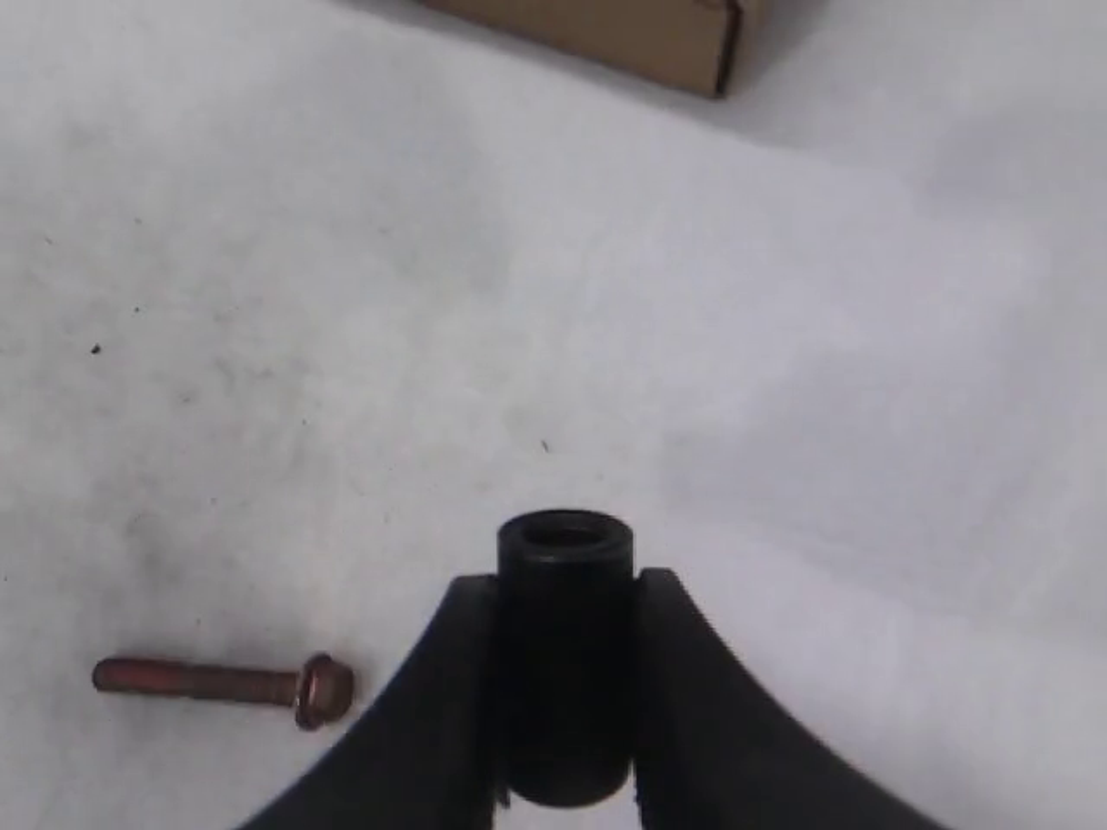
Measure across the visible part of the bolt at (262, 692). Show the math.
Real size ≈ 6.6 cm
Edges: (125, 694), (353, 691)
Apparent size = √((353 − 125)² + (694 − 691)²) = 228 px
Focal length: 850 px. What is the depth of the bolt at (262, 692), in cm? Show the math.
Depth = focal length × real size ÷ apparent size = 850 × 6.6 ÷ 228 = 24.6 cm
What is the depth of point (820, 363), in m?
0.24
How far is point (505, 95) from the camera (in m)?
0.26
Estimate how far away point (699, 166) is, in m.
0.25
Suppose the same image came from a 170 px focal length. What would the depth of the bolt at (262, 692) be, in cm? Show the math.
Depth = focal length × real size ÷ apparent size = 170 × 6.6 ÷ 228 = 4.9 cm
